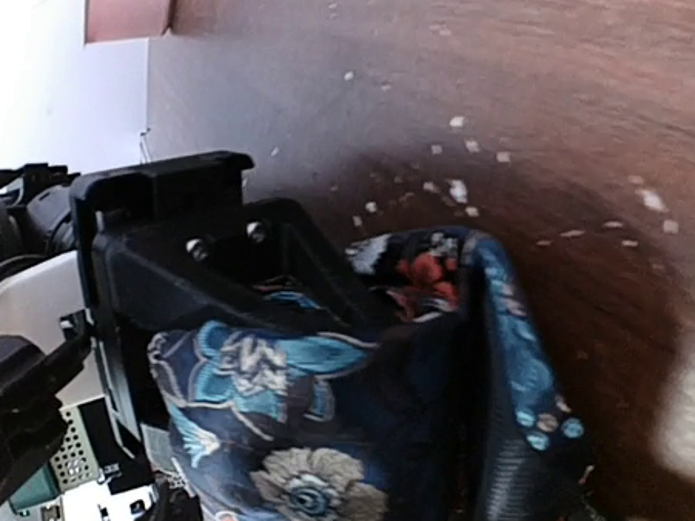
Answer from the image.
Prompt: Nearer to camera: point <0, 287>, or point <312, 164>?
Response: point <0, 287>

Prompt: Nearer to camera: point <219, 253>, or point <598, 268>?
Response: point <598, 268>

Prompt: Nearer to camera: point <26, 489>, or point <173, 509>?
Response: point <173, 509>

